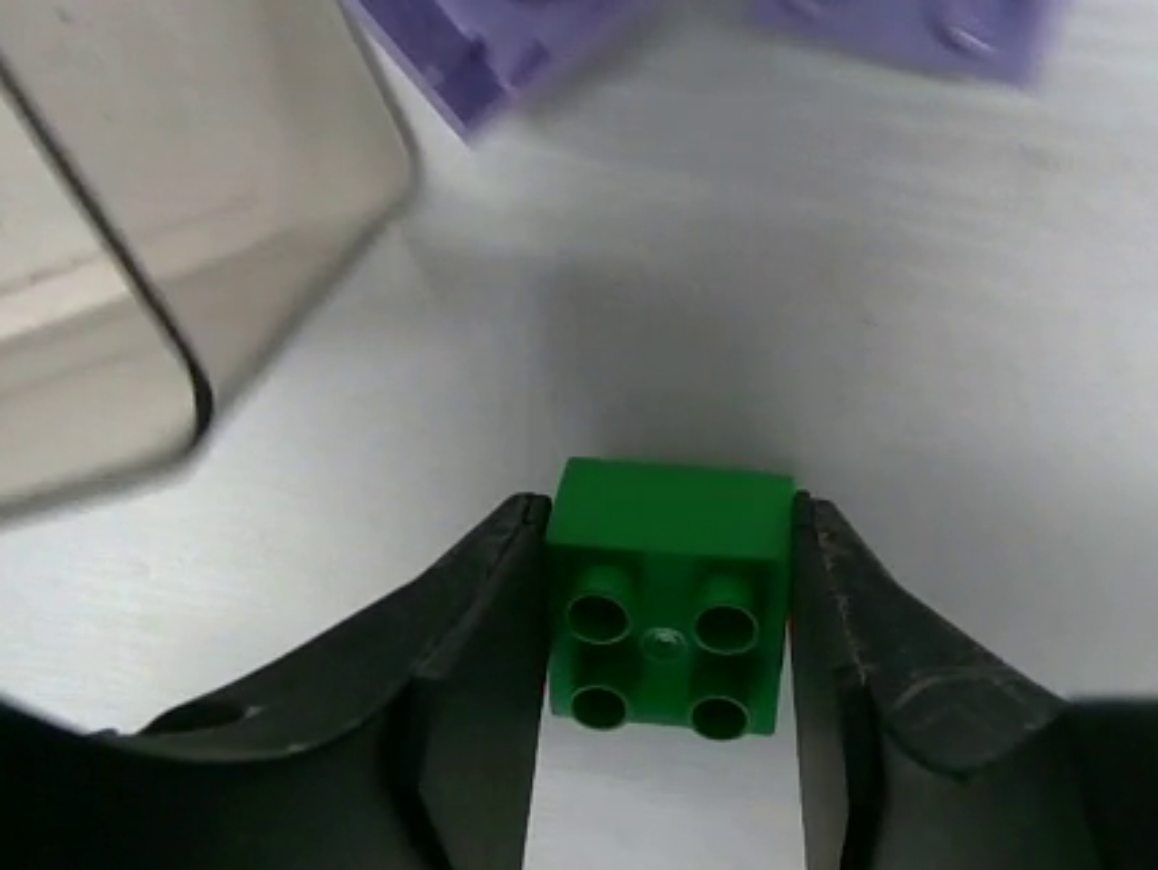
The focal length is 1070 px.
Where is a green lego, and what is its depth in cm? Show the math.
Position in the image: (667, 553)
Endpoints: (655, 723), (676, 465)
Size in pixels = √((676 − 655)² + (723 − 465)²) = 259 px
Actual size ≈ 3.5 cm
Depth = focal length × actual size / size in pixels = 1070 × 3.5 / 259 = 14.5 cm
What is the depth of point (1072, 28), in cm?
12.5
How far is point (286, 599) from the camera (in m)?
0.177
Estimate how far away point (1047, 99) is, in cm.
12.9
